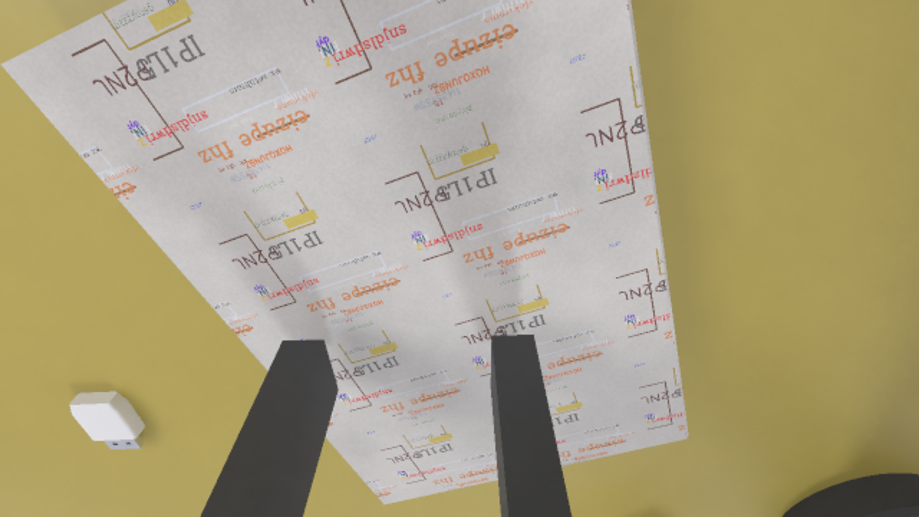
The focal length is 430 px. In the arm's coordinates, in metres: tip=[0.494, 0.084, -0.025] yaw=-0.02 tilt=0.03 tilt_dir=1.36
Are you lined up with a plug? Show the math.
Plug: pixel (108, 420)
Spot straight below the gripper: (414, 337)
Error right in the image ≈ -0.139 m
Error up in the image ≈ -0.058 m
Image right, in the arm's axes = (cos(yaw), sin(yaw)) = (cos(-0.02), sin(-0.02)) = (1.000, -0.020)
Image up, in the arm's axes = (-sin(yaw), cos(yaw)) = (0.020, 1.000)
Move = error right × image right + error up × image up = -0.139 × (1.000, -0.020) + (-0.058) × (0.020, 1.000) = (-0.140, -0.055) m
Target = tip + move = (0.494, 0.084) + (-0.140, -0.055) = (0.354, 0.029) m
Distance to move = √((-0.140)² + (-0.055)²) = 0.150 m
Lined up (within 0.02 m)? 0.150 ≥ 0.02, so no
